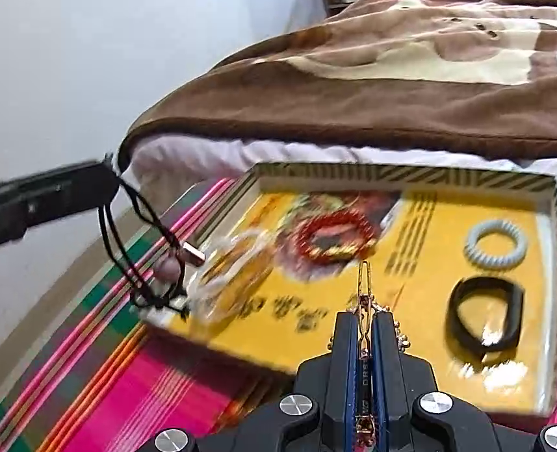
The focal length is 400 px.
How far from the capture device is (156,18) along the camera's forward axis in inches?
57.48

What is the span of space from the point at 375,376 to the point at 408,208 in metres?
0.30

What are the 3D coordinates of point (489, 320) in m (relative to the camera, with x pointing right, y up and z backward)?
(0.147, -0.068, -0.249)

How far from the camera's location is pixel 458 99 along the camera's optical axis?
634 mm

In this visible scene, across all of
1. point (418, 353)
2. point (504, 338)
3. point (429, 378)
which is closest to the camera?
point (429, 378)

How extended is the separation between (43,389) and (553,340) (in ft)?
1.47

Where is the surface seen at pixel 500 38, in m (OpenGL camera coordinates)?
(0.528, 0.473, -0.798)

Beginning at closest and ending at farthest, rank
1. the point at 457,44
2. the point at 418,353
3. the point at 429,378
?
1. the point at 429,378
2. the point at 418,353
3. the point at 457,44

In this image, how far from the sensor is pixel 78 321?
39.8 centimetres

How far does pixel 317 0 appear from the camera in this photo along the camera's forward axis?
224.4 cm

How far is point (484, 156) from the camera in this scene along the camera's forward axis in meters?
0.49

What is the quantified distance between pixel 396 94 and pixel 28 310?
1374 mm

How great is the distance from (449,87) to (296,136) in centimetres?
31.3

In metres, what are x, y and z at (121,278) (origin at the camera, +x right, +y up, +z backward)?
(-0.184, -0.059, -0.435)

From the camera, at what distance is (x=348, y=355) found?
0.319 ft

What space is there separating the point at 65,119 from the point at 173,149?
0.82 m

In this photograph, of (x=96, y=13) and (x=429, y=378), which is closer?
(x=429, y=378)

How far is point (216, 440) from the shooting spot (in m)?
0.08

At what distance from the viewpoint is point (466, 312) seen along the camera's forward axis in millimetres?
261

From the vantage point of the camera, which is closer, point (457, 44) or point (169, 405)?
point (169, 405)

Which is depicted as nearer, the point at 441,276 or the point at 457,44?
the point at 441,276

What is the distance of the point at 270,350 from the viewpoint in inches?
11.63

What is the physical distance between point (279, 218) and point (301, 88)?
1.523ft
